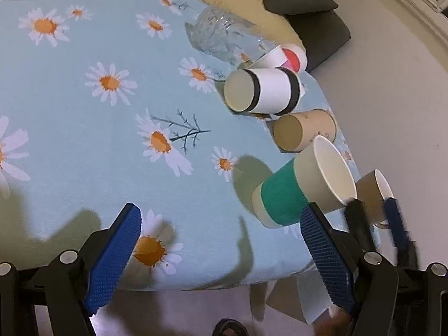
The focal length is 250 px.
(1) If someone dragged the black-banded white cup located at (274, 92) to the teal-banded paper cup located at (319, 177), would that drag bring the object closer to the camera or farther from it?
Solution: Closer.
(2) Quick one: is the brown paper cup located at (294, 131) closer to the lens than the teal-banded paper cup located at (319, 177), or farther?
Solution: Farther.
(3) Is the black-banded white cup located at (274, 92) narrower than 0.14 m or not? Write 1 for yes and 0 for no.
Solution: 1
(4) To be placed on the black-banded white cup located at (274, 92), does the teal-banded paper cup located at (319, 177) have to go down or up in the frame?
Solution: Up.
